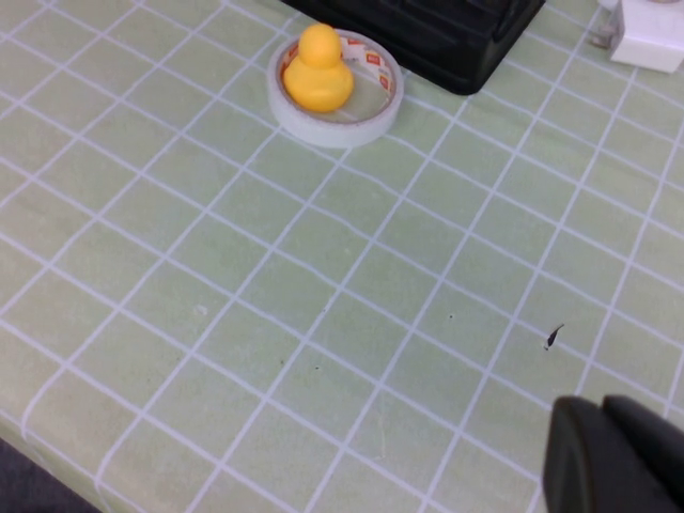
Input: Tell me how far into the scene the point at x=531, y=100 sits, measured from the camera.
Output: 47.6 cm.
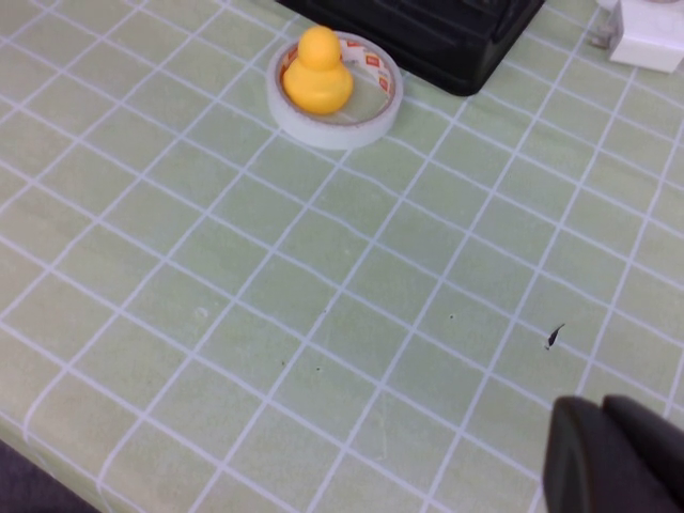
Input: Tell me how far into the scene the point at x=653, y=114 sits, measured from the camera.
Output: 48.5 cm.
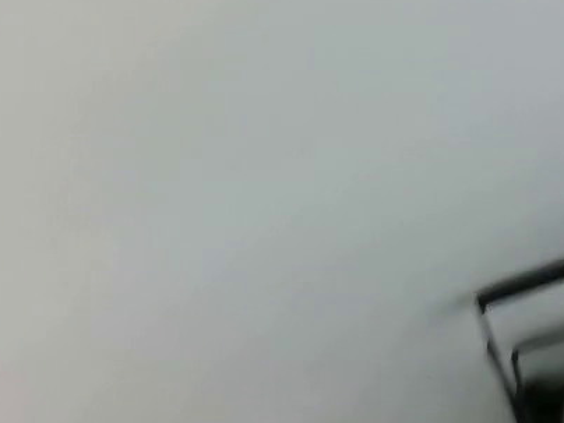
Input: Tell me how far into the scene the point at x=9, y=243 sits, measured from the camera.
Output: 39.5 cm.
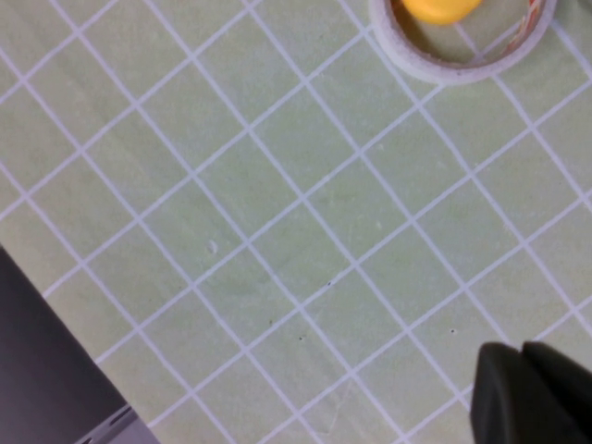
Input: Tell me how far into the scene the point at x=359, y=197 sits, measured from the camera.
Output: 31.1 cm.
